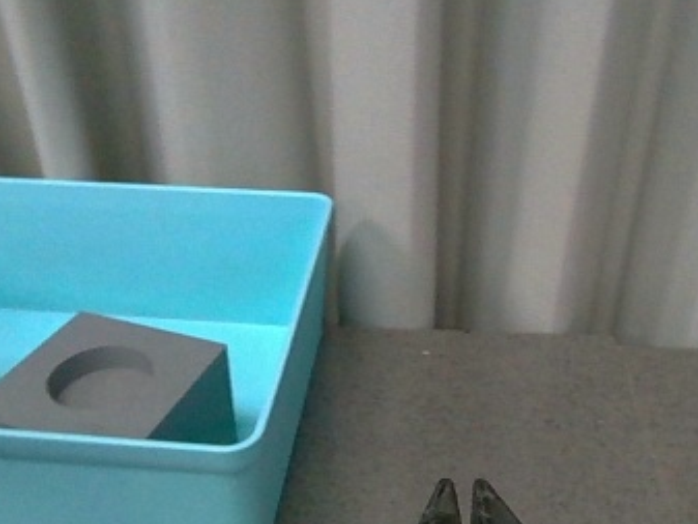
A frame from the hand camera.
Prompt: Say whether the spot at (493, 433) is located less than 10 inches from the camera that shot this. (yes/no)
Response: No.

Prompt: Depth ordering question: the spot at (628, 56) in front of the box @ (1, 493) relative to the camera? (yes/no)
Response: No.

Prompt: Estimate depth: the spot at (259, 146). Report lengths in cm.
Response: About 55.2 centimetres.

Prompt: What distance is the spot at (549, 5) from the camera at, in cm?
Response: About 47.8 centimetres.

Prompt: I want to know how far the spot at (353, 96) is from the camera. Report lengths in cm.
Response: About 50.5 centimetres.

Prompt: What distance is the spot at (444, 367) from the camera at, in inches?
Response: About 21.2 inches.

